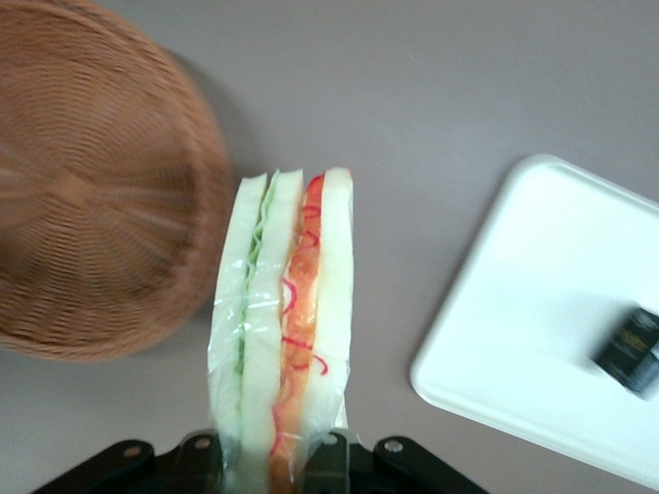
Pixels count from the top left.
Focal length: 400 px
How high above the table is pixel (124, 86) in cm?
About 1.6 cm.

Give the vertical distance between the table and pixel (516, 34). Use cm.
About 0.0 cm.

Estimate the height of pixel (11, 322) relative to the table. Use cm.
About 4.8 cm.

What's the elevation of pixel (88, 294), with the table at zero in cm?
About 2.0 cm.

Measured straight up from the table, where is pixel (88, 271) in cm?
About 1.7 cm.

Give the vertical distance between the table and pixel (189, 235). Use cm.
About 1.6 cm.

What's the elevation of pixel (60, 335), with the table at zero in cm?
About 4.6 cm.

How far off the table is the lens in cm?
About 37.4 cm.

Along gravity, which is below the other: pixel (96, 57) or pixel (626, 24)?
Pixel (626, 24).

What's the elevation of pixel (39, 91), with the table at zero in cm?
About 1.7 cm.

